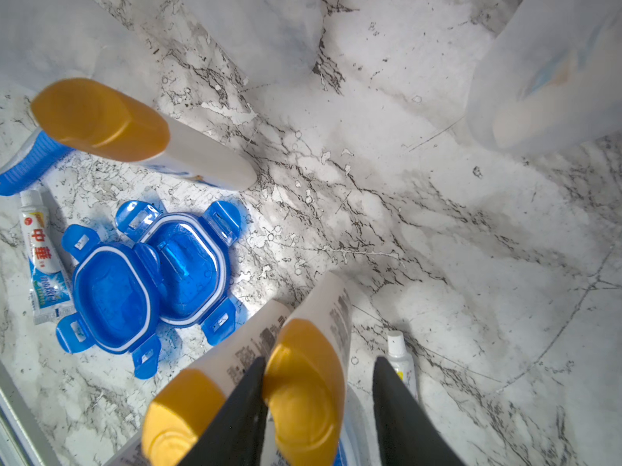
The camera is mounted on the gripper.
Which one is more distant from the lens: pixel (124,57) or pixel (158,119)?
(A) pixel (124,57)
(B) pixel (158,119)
A

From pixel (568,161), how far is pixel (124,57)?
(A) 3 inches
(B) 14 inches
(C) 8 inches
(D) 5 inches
B

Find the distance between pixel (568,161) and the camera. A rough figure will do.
7 inches

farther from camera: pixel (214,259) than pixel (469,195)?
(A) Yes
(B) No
A

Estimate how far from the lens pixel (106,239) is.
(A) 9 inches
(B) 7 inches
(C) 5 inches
A

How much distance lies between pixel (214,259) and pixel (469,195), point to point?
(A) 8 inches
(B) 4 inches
A

